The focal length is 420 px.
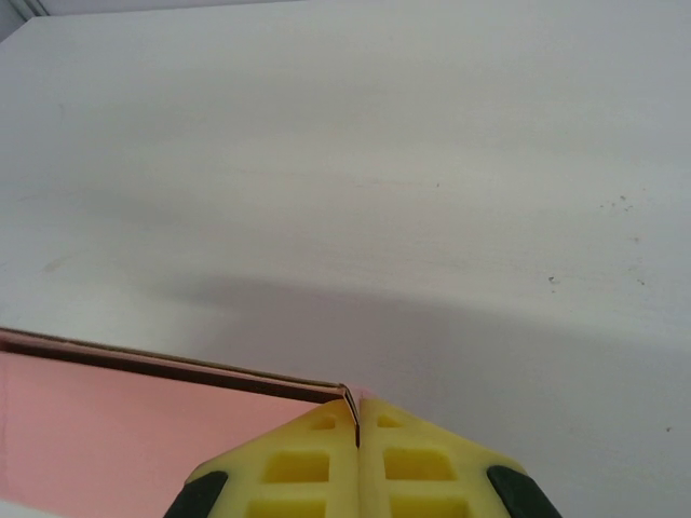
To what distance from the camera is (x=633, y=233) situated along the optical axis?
0.236m

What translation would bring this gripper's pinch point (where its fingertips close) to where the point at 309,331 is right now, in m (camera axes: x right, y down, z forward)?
(-0.023, 0.005, 0.145)

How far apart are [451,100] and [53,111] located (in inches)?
15.99

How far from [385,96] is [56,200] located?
0.948ft

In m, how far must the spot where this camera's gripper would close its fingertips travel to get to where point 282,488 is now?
0.035

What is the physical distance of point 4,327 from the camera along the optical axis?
27.9cm

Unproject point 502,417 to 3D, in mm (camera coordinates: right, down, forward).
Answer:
(72, 74, 195)

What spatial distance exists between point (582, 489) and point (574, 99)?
25.9cm

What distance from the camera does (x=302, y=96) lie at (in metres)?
0.370

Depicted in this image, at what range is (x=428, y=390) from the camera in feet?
0.684

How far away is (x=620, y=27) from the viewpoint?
0.343 metres

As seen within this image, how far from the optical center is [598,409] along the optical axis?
189mm

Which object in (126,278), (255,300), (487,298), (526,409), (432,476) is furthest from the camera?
(126,278)

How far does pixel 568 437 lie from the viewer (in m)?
0.186

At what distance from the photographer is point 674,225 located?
0.768 feet

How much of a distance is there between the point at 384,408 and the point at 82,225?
12.90 inches

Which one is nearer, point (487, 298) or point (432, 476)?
point (432, 476)

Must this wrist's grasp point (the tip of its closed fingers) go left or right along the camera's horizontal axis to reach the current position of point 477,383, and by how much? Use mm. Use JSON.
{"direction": "right", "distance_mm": 63}

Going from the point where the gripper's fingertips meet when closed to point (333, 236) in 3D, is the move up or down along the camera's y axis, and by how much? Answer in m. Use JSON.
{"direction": "up", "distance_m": 0.050}

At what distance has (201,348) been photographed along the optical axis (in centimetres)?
24.5

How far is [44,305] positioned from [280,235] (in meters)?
0.170

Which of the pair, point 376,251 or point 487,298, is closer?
point 487,298

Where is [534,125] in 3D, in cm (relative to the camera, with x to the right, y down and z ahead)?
(13.3, -9.5, 29.8)

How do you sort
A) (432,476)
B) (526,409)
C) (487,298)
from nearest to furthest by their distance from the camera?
(432,476) → (526,409) → (487,298)

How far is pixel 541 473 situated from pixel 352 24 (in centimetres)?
42.0

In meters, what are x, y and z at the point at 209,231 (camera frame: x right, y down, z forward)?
(-0.097, -0.019, 0.297)
